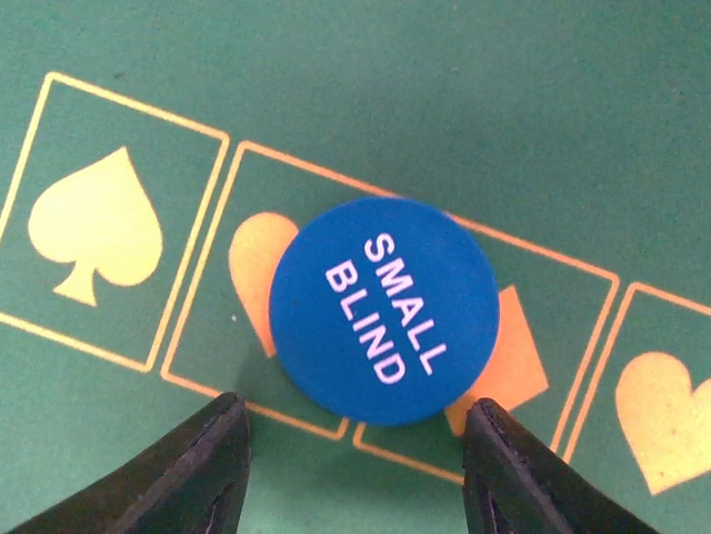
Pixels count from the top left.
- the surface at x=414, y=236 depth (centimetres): 9
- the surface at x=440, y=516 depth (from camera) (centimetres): 10
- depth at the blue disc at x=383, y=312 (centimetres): 9
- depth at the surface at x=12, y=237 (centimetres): 10
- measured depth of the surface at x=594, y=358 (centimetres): 10
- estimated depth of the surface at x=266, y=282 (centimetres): 10
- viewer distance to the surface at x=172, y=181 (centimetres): 9
